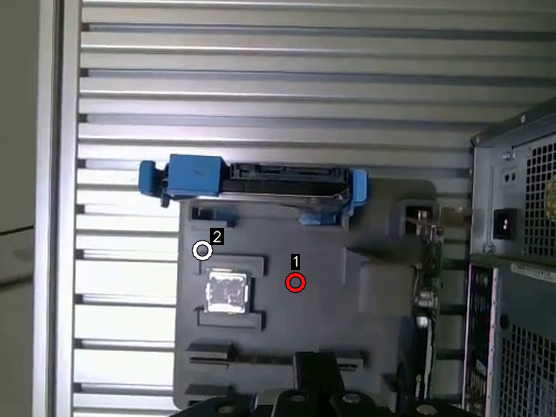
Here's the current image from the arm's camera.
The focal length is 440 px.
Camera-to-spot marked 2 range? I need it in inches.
14.6 inches from the camera.
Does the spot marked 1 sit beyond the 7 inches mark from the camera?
yep
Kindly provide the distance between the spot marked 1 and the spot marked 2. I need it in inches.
~3.3 inches
